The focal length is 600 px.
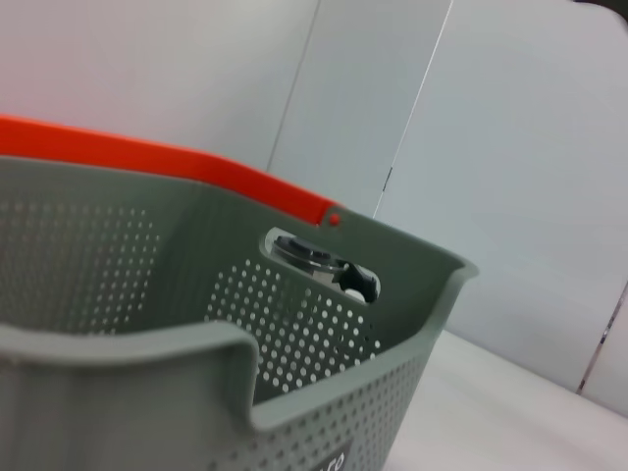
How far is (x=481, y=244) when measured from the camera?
0.927 metres

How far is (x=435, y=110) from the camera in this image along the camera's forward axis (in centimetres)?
96.0

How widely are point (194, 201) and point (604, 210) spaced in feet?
2.000

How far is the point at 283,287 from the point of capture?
49.2cm

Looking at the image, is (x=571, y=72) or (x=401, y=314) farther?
(x=571, y=72)

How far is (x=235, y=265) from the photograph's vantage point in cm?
50.8

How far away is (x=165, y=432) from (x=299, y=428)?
0.267 ft

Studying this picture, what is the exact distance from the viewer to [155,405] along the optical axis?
15.4 centimetres

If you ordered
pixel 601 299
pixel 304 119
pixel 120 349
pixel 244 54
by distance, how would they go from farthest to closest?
pixel 601 299 → pixel 304 119 → pixel 244 54 → pixel 120 349

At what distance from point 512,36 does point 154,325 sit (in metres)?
0.691

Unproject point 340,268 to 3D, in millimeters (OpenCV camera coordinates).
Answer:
(34, 30, 628)

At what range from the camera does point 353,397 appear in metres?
0.272

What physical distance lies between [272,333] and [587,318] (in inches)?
21.90

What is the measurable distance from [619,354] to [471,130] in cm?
38.7

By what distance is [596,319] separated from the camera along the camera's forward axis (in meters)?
0.847

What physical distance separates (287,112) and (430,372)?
363mm

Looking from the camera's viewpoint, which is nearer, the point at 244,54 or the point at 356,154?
the point at 244,54

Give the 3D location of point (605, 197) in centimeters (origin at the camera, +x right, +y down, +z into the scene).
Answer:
(41.4, -5.8, 83.9)

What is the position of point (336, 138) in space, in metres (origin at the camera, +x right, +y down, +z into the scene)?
(0.037, -0.132, 0.783)

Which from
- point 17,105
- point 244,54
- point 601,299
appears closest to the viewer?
point 17,105

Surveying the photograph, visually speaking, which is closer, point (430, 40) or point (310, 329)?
point (310, 329)

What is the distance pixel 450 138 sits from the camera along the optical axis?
37.36 inches

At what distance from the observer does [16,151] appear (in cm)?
36.7
